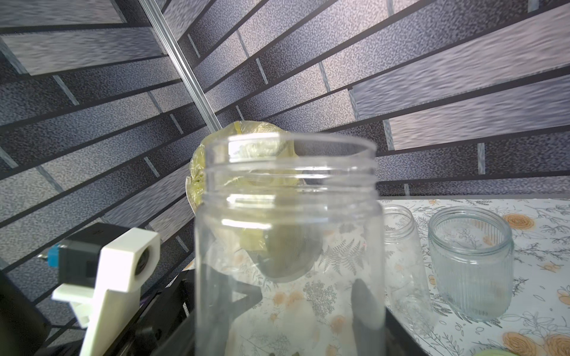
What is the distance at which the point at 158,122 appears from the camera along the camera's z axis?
0.680 m

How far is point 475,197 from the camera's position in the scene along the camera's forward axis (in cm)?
44.1

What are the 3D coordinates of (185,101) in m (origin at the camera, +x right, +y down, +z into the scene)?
(-0.390, -0.278, 0.757)

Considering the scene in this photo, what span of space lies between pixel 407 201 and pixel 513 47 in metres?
0.324

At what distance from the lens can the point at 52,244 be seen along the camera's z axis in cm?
49.0

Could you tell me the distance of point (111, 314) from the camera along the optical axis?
0.455 feet

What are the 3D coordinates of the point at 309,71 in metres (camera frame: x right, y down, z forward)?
(0.060, -0.272, 0.536)

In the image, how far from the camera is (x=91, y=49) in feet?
1.838

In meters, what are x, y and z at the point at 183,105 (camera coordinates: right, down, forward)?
(-0.394, -0.262, 0.753)

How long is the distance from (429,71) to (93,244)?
1.840 feet

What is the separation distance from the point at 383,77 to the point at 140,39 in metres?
0.762

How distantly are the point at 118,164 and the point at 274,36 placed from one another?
57.0 cm

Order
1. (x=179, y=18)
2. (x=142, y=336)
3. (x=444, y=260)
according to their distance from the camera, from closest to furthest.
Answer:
1. (x=142, y=336)
2. (x=444, y=260)
3. (x=179, y=18)

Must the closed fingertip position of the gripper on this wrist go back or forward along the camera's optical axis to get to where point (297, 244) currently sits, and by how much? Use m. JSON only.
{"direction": "back", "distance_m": 0.037}

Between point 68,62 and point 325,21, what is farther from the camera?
point 68,62

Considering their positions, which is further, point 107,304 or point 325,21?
point 325,21

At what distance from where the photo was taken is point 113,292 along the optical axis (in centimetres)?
13.5

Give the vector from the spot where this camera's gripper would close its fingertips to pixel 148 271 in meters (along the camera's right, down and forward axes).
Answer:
(-0.106, 0.014, 0.055)

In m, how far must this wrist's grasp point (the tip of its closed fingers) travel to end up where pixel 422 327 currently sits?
0.316

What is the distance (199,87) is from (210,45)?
0.172 metres

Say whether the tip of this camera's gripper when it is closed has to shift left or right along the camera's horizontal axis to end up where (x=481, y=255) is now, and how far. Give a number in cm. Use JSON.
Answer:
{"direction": "right", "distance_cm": 21.5}

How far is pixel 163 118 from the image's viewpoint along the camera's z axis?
0.694 metres

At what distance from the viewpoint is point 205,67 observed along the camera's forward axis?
0.718 metres

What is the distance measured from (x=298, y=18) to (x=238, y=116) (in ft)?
1.224

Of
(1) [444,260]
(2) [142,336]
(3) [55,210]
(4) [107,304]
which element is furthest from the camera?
(3) [55,210]

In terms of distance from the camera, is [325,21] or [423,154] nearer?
[325,21]

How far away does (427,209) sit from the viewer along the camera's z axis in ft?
1.534
